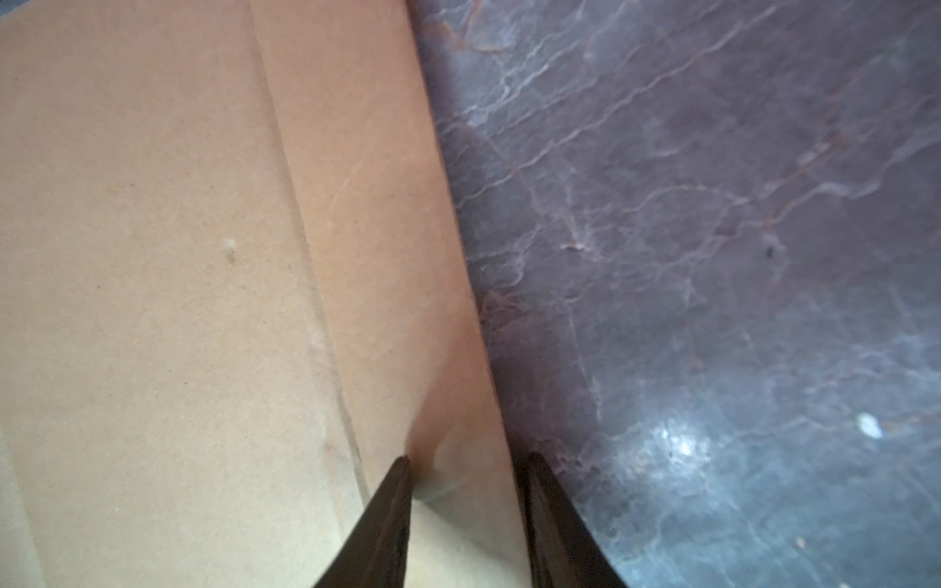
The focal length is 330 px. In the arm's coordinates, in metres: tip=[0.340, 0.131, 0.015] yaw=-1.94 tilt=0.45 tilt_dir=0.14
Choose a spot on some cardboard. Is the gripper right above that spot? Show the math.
Cardboard: at (223, 382)
Where the gripper would land: (461, 472)
Error right in the picture ~ -0.078 m
Error up in the picture ~ 0.020 m
Picture right, in the arm's axes = (cos(yaw), sin(yaw)) = (cos(-1.94), sin(-1.94)) = (-0.361, -0.933)
Picture up, in the arm's axes = (-sin(yaw), cos(yaw)) = (0.933, -0.361)
Move = error right * picture right + error up * picture up = -0.078 * (-0.361, -0.933) + 0.020 * (0.933, -0.361) = (0.047, 0.066) m
Goal = tip + move = (0.340, 0.131) + (0.047, 0.066) = (0.387, 0.197) m
Distance to move = sqrt(0.047**2 + 0.066**2) = 0.081 m
Lined up (within 0.02 m)? 0.081 >= 0.02, so no
